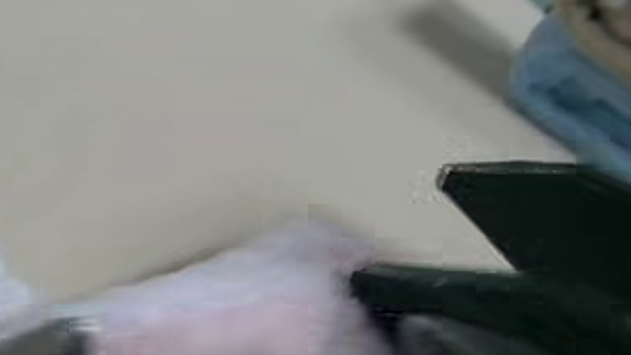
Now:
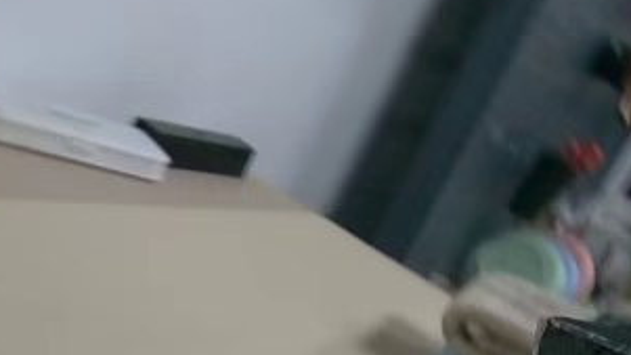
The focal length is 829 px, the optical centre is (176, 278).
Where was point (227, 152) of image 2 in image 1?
out of view
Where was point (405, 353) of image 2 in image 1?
[466, 49]
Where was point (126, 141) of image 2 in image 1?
out of view
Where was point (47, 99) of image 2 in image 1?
out of view
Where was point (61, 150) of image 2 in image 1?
out of view
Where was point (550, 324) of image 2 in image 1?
on the gripper
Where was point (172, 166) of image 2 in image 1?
out of view
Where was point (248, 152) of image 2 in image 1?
out of view
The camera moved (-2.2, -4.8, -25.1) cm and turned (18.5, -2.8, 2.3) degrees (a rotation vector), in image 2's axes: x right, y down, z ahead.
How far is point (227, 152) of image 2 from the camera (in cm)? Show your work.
Match in image 1: out of view, so can't triangulate
Depth ≈ 95.3 cm
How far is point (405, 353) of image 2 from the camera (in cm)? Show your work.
Match in image 1: (466, 49)
Lens distortion: small
Without the rotation = (466, 49) rotated by (-18.5, 2.8, -2.3) degrees = (497, 309)
Parallax in x = 497 - 405 = 92 px
Pixels from centre = 497 - 176 = 321 px
Depth = (focal length * move right - pixels from centre * move ahead) / parallax = (829 * (-2.2) - 321 * (-25.1)) / 92 = (-1823.8 - (-8057.1)) / 92 = 6233.3 / 92 = 67.8 cm
